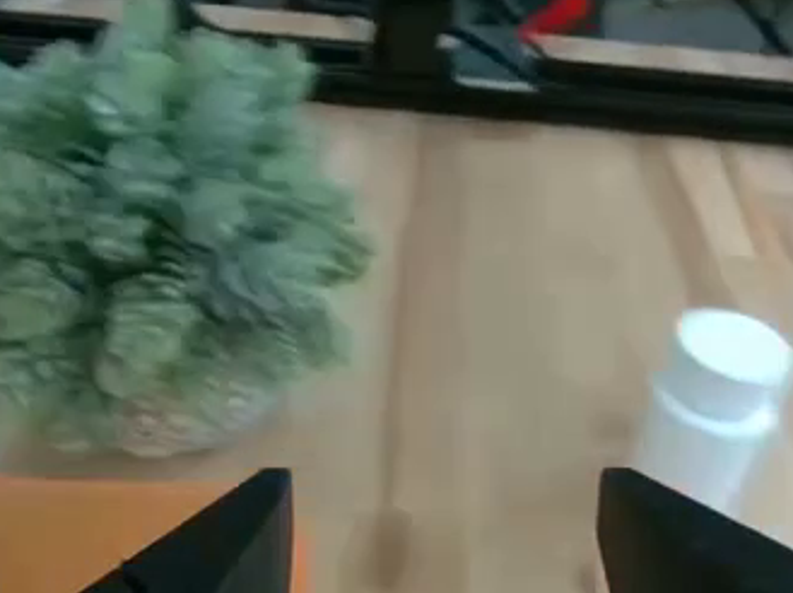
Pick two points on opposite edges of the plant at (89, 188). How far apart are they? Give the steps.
Real size: about 11.2 cm
Edges: (52, 46), (147, 408)
Apparent size = sqrt((147 - 52)^2 + (408 - 46)^2) = 374 px
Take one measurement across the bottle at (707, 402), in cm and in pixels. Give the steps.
Real size: about 4.2 cm
Edges: (653, 379), (776, 431)
Apparent size = sqrt((776 - 653)^2 + (431 - 379)^2) = 134 px
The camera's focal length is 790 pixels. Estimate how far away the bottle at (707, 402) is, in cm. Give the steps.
Distance = focal length * real size / apparent size = 790 * 4.2 / 134 = 24.8 cm
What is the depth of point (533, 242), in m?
0.421
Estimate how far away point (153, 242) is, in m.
0.213
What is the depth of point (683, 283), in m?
0.402
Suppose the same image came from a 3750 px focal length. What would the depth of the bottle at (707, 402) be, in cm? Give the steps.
Distance = focal length * real size / apparent size = 3750 * 4.2 / 134 = 117.5 cm
